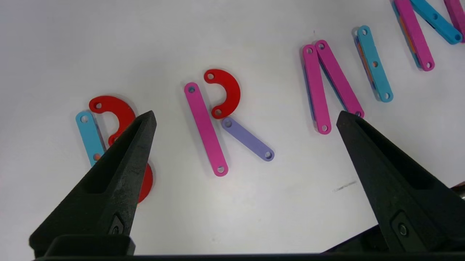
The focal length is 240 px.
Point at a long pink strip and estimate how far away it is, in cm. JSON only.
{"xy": [309, 51], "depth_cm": 33.7}
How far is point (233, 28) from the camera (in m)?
0.332
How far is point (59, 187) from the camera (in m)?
0.299
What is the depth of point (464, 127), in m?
0.368
